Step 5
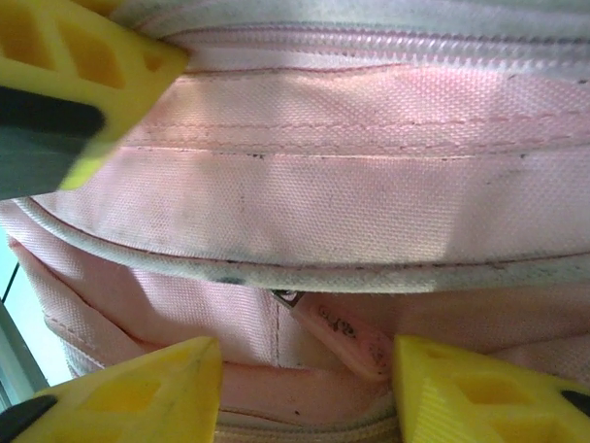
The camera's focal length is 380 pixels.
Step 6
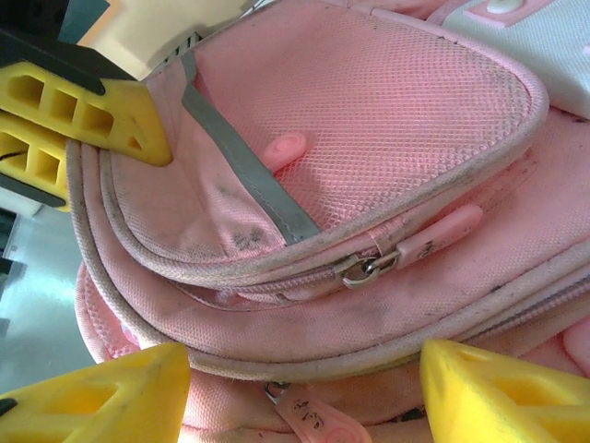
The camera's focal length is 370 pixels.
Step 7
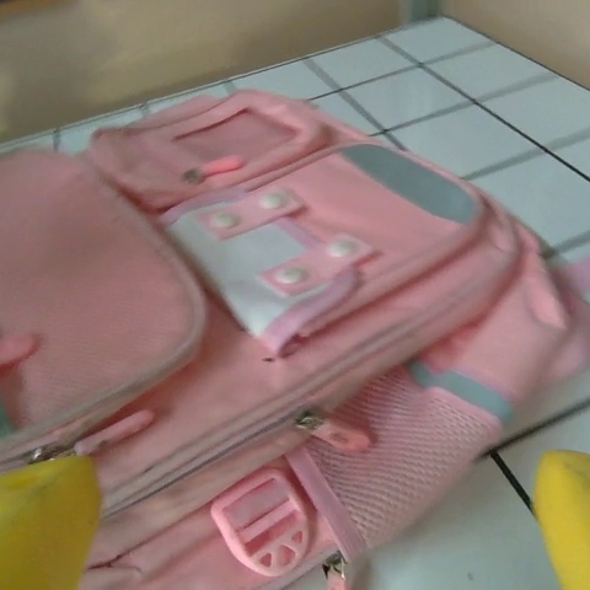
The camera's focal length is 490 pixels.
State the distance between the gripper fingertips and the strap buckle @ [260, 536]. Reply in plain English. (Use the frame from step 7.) Around 0.116 m to the strap buckle @ [260, 536].
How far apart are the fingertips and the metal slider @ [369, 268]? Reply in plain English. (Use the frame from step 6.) Something like 0.029 m.
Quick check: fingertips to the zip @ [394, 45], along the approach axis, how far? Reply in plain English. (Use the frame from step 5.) 0.009 m ahead.
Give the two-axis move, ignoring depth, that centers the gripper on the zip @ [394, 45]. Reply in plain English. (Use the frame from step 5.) Approximately 0.016 m right and 0.069 m up.
